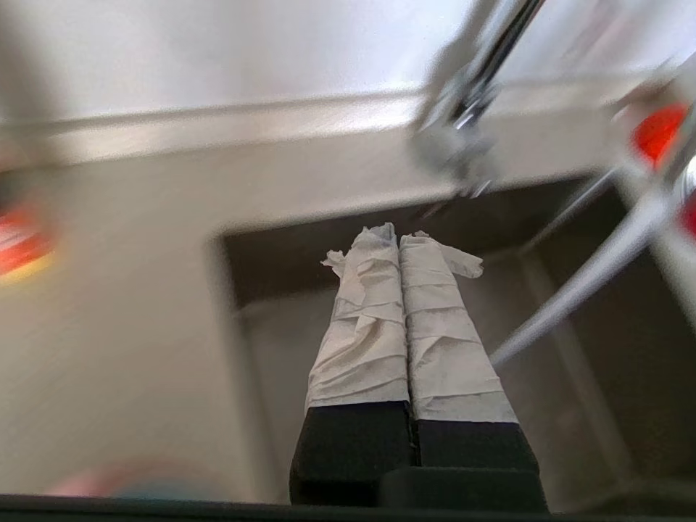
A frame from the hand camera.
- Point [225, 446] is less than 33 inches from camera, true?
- yes
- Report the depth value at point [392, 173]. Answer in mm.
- That's 507 millimetres.
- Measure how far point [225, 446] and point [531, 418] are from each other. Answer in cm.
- Approximately 47.6 centimetres.
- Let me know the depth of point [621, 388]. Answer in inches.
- I'd estimate 25.3 inches.
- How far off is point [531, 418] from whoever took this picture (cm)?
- Approximately 66.5 centimetres.
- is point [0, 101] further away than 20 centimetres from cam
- yes
